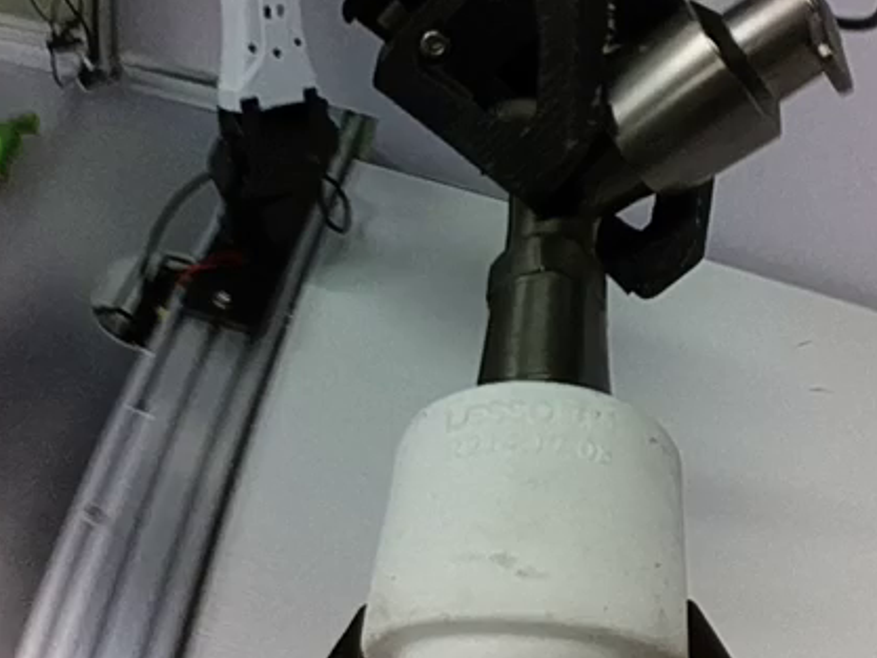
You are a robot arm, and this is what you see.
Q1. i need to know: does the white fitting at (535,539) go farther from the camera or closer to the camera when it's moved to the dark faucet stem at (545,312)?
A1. farther

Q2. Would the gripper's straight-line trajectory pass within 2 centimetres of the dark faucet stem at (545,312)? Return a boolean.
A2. false

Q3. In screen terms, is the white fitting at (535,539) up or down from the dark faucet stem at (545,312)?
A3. down

